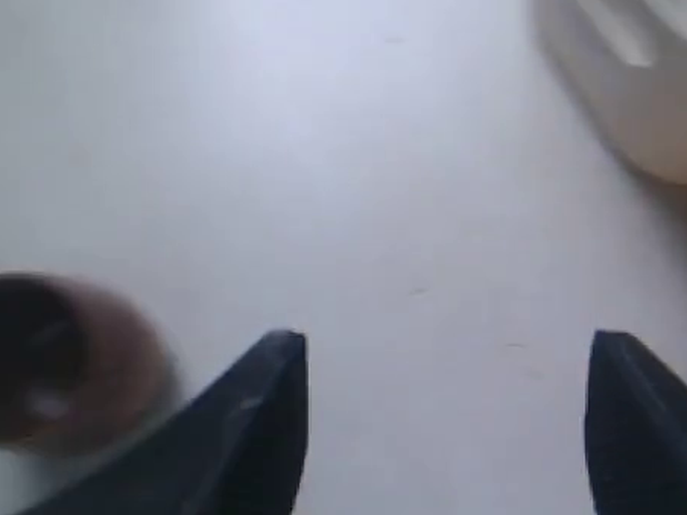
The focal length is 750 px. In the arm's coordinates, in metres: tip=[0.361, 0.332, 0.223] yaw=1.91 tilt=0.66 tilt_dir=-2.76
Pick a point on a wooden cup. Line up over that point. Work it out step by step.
Wooden cup: at (55, 354)
Spot straight below the gripper: (457, 407)
Error right in the image ~ -0.181 m
Error up in the image ~ 0.020 m
Image right, in the arm's axes = (cos(yaw), sin(yaw)) = (cos(1.91), sin(1.91)) = (-0.333, 0.943)
Image up, in the arm's axes = (-sin(yaw), cos(yaw)) = (-0.943, -0.333)
Move = error right * image right + error up * image up = -0.181 * (-0.333, 0.943) + 0.020 * (-0.943, -0.333) = (0.041, -0.177) m
New position = tip + move = (0.361, 0.332) + (0.041, -0.177) = (0.402, 0.155) m
Length of the move = sqrt(0.041**2 + (-0.177)**2) = 0.182 m
Already lined up (within 0.02 m)? 0.182 >= 0.02, so no
